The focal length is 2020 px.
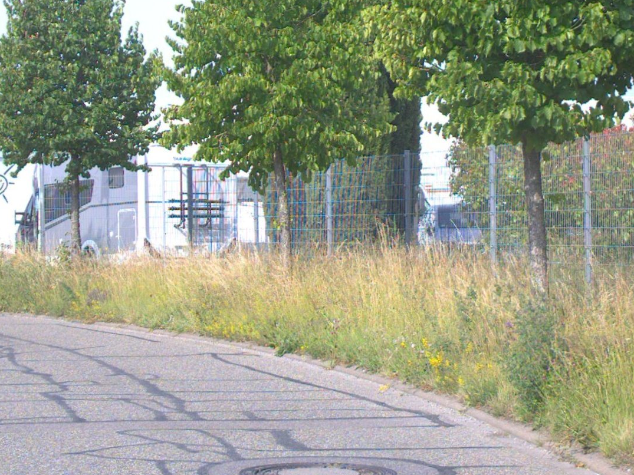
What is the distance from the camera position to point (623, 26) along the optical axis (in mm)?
15127

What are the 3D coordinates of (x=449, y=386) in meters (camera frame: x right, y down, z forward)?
(1.01, 1.13, 15.47)

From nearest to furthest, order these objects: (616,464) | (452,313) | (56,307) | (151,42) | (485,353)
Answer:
(616,464) → (485,353) → (452,313) → (56,307) → (151,42)

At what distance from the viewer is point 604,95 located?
629 inches

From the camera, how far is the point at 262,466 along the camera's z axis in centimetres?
1146

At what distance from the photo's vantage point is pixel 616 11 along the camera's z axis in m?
15.0

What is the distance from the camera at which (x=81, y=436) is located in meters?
12.8

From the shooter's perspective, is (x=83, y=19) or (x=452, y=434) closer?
(x=452, y=434)

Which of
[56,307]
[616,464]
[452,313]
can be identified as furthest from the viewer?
[56,307]

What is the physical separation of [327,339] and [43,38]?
42.1 ft

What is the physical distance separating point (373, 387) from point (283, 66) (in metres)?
8.16

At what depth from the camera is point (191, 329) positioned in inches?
949

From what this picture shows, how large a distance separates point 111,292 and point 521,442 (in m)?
15.6

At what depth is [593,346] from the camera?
1265 cm

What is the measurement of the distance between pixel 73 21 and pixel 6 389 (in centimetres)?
1535

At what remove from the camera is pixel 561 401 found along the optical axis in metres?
12.7

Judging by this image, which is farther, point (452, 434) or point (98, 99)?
point (98, 99)

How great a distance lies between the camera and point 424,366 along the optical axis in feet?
53.4

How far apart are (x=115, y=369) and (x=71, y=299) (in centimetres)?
1094

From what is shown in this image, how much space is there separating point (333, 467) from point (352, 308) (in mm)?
8253

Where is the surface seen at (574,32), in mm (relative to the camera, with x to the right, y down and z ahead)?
(1931, -1532, 15219)

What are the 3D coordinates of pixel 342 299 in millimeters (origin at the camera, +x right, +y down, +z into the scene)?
(270, 650, 21296)

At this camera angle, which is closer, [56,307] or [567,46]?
[567,46]
